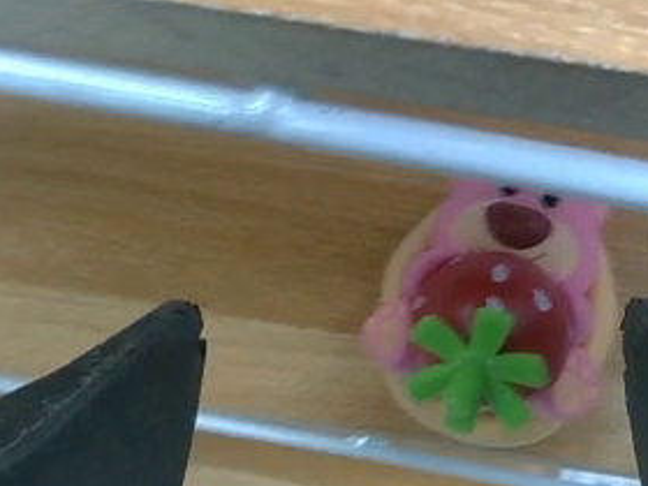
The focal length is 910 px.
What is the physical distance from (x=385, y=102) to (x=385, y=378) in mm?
139

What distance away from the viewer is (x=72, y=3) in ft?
0.21

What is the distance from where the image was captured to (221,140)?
0.24 meters

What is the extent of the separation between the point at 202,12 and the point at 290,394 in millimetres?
162

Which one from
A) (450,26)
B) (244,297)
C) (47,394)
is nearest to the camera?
(450,26)

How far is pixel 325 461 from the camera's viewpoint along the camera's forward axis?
0.45 m

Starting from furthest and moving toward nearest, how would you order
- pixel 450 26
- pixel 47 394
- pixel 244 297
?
1. pixel 244 297
2. pixel 47 394
3. pixel 450 26

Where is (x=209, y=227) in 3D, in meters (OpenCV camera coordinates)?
(-0.028, -0.004, 0.233)

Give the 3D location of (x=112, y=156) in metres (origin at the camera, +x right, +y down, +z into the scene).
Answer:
(-0.054, -0.023, 0.244)

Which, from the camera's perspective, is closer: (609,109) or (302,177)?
(609,109)

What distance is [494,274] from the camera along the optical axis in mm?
164

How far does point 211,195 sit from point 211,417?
0.183 ft

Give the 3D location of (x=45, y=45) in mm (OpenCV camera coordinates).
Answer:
(-20, -14, 68)

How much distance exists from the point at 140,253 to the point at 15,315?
0.03 m

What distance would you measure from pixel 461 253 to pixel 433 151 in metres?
0.12

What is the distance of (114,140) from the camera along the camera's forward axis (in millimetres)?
246

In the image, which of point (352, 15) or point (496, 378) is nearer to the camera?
point (352, 15)

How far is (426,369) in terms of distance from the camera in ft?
0.54

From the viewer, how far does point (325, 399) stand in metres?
0.21

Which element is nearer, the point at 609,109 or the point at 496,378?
the point at 609,109

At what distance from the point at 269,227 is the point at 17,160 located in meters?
0.07

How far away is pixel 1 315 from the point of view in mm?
231

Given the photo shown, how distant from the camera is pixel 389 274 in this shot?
0.682 ft
